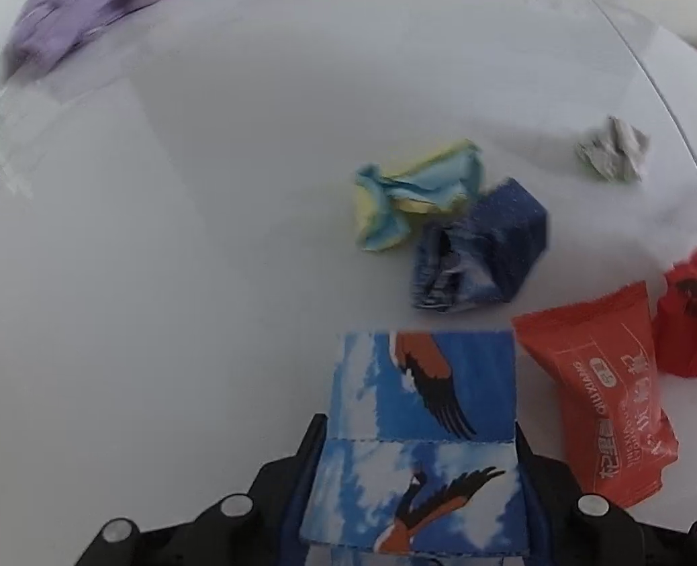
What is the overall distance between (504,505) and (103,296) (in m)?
0.188

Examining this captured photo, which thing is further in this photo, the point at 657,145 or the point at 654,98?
the point at 654,98

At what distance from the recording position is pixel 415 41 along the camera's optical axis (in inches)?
10.09

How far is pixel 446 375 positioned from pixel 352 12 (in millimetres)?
316

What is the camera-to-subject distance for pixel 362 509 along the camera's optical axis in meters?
0.081

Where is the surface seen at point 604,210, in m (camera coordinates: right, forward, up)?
(0.121, 0.170, 0.038)

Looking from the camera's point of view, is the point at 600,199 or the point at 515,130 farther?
the point at 515,130

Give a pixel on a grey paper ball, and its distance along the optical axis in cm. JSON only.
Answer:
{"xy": [614, 152], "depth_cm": 16.5}

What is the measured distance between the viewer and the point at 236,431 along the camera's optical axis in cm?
13.8

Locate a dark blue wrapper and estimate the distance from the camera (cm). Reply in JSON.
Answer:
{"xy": [479, 248], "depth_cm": 13.7}

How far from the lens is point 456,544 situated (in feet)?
0.233

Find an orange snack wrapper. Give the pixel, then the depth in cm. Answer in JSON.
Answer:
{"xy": [605, 403], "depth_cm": 10.3}

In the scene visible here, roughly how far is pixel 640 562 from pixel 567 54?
0.321m

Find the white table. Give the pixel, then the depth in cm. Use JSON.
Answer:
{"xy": [150, 295], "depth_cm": 17.2}

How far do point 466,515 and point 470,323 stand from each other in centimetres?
8.3

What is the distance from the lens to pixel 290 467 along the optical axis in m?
0.090

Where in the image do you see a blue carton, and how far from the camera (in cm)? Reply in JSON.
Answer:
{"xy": [420, 423], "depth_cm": 9.3}

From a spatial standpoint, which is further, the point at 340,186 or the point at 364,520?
the point at 340,186

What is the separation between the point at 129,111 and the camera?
0.255 meters

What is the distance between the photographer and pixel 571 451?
113 millimetres

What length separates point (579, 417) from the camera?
0.110m

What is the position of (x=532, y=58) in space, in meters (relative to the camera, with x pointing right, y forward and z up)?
(0.121, 0.242, 0.164)
